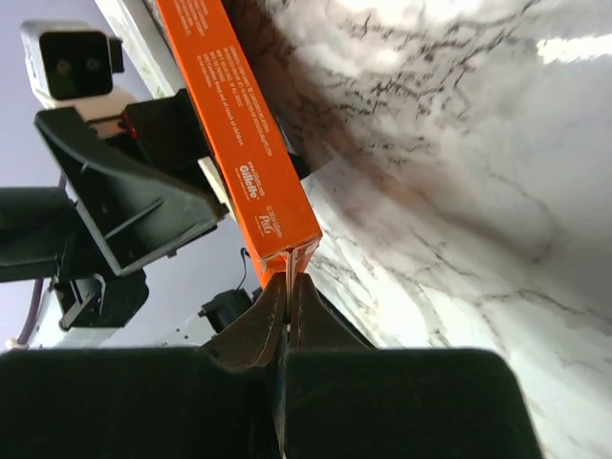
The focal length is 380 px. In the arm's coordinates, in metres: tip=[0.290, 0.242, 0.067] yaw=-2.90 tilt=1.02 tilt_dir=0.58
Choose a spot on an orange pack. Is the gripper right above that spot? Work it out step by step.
Orange pack: at (273, 210)
Where the gripper would land: (397, 214)
Gap right in the image ≈ -0.020 m
Gap up in the image ≈ 0.024 m
Image right, in the arm's axes = (cos(yaw), sin(yaw)) = (cos(-2.90), sin(-2.90)) = (-0.971, -0.239)
Image up, in the arm's axes = (-sin(yaw), cos(yaw)) = (0.239, -0.971)
Move = gap right × image right + gap up × image up = -0.020 × (-0.971, -0.239) + 0.024 × (0.239, -0.971) = (0.025, -0.019) m
Target = tip + move = (0.290, 0.242) + (0.025, -0.019) = (0.315, 0.223) m
Distance to move = √(0.025² + (-0.019)²) = 0.031 m
Lined up (within 0.02 m)? 0.031 ≥ 0.02, so no
